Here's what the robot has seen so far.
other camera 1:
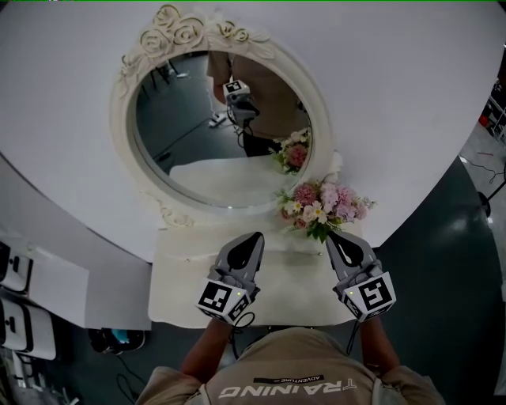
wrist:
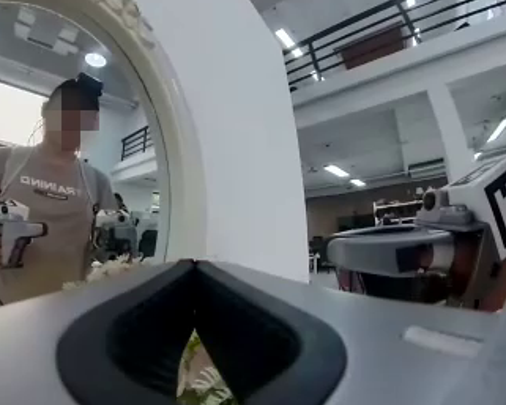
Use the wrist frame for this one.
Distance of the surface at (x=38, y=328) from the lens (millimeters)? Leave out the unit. 43
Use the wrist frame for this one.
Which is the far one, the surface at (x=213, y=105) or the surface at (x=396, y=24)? surface at (x=396, y=24)
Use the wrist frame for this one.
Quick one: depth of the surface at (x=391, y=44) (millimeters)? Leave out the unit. 2392
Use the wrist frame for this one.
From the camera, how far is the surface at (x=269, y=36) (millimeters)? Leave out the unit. 919
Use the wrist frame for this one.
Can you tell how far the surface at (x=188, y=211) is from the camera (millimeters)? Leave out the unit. 337
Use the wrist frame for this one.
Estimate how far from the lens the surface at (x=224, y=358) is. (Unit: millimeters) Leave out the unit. 95
